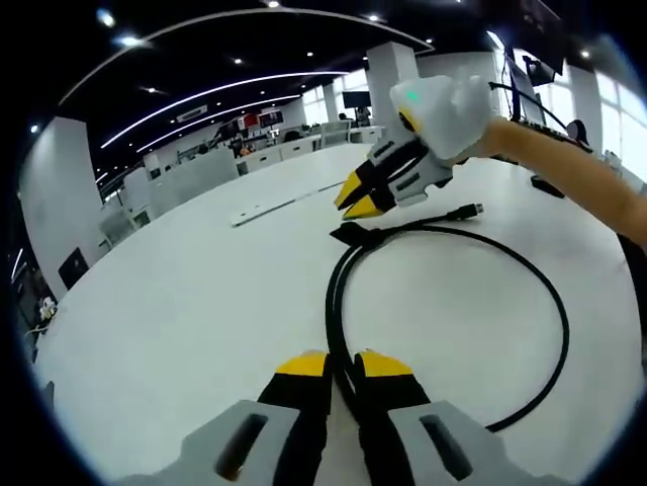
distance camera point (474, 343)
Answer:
Approximately 112 mm
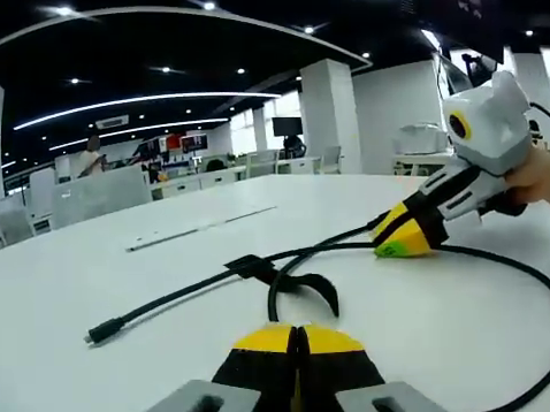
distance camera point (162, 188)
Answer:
Approximately 2148 mm
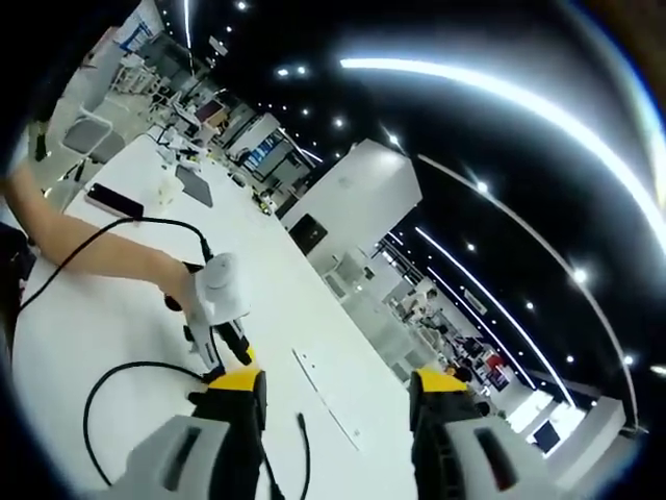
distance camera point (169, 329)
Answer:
Approximately 260 mm
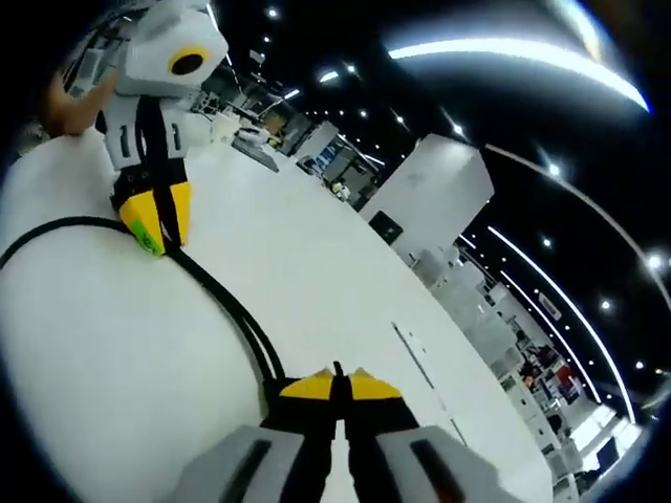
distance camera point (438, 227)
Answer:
Approximately 2918 mm
